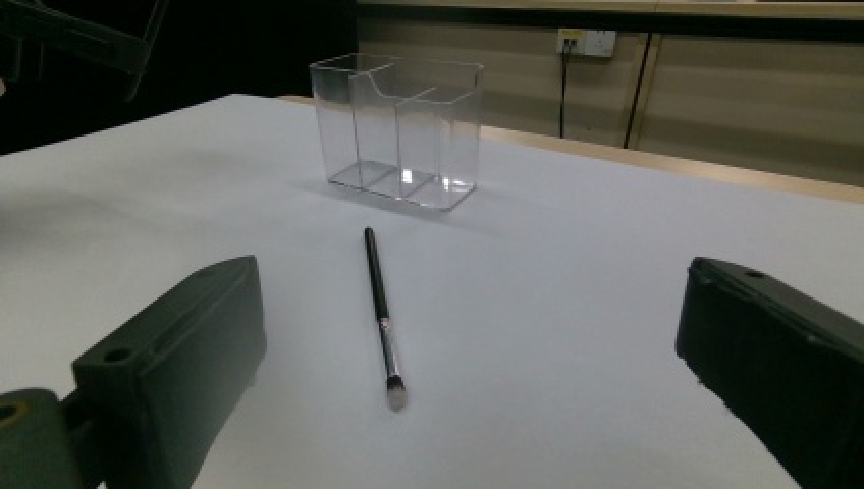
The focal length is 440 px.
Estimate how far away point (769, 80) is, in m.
1.18
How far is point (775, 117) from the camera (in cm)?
121.3
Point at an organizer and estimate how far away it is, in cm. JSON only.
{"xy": [398, 104], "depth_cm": 31.9}
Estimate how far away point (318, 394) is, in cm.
20.2
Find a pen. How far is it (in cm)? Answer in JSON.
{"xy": [398, 398], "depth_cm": 19.9}
